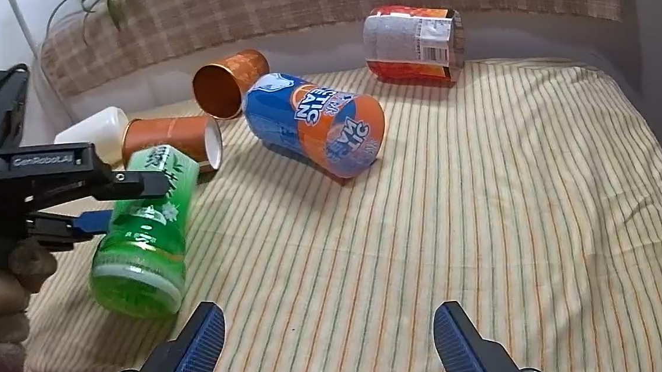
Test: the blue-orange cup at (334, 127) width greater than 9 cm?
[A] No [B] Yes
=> A
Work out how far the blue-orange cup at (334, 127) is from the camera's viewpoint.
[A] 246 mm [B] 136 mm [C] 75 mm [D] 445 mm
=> A
